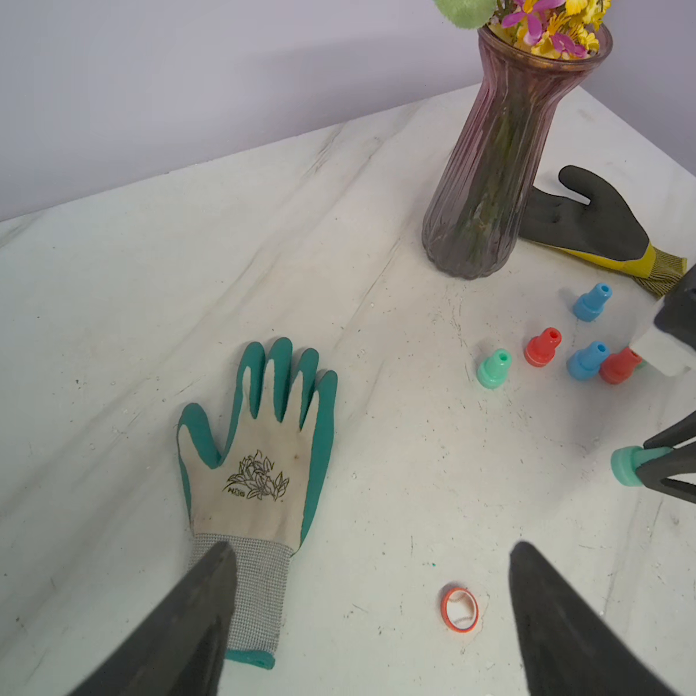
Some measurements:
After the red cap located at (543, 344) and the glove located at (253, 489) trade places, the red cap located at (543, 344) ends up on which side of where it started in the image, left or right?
left
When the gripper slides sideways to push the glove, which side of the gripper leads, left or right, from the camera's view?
left
